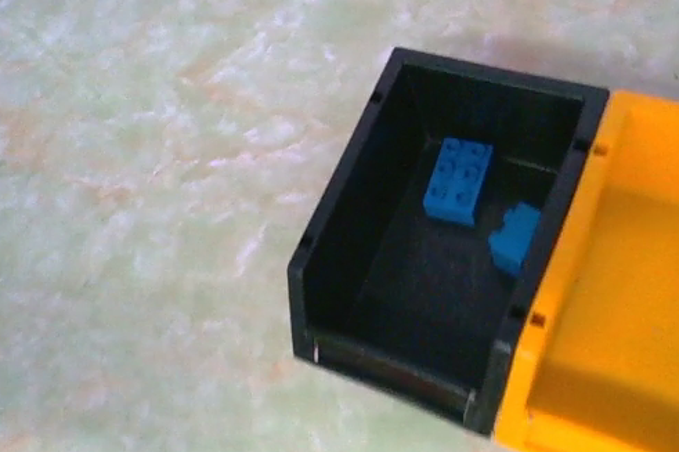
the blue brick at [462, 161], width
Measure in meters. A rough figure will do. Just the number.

0.03

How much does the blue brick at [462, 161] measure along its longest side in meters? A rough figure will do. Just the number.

0.05

